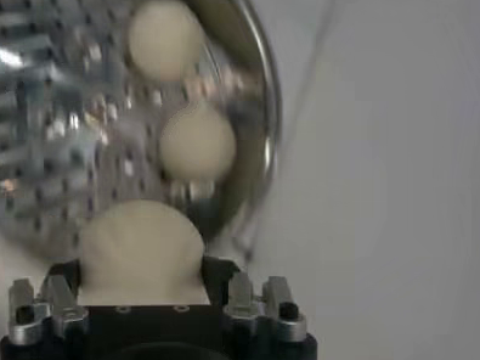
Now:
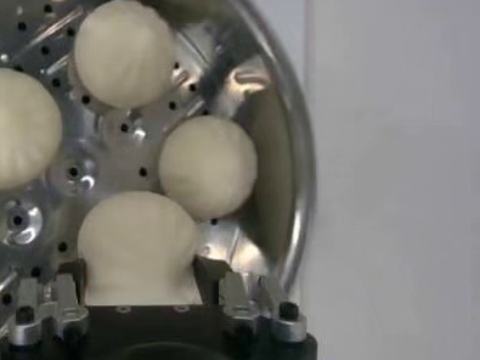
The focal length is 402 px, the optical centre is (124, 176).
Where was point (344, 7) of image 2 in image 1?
[326, 102]
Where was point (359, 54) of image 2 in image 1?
[327, 137]
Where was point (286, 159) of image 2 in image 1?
[257, 151]
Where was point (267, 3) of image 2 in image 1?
hidden
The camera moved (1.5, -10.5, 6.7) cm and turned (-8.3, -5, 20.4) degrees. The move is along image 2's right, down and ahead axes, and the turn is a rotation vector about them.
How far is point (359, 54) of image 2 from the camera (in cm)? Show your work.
Match in image 1: (327, 137)
Lens distortion: small
With the camera's turn undone = (327, 137) rotated by (8.3, 5, -20.4) degrees = (342, -7)
Shift in y = -7 - 54 = -61 px
Pixels from centre = -7 - 176 = -183 px
Depth = (focal length * move down - pixels from centre * move ahead) / shift = (402 * (-10.5) - (-183) * 6.7) / (-61) = (-4221 - (-1226.1)) / (-61) = -2994.9 / (-61) = 49.1 cm
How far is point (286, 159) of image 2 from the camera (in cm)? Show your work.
Match in image 1: (257, 151)
Lens distortion: small
With the camera's turn undone = (257, 151) rotated by (8.3, 5, -20.4) degrees = (272, 36)
Shift in y = 36 - 159 = -123 px
Pixels from centre = 36 - 176 = -140 px
Depth = (focal length * move down - pixels from centre * move ahead) / shift = (402 * (-10.5) - (-140) * 6.7) / (-123) = (-4221 - (-938)) / (-123) = -3283 / (-123) = 26.7 cm
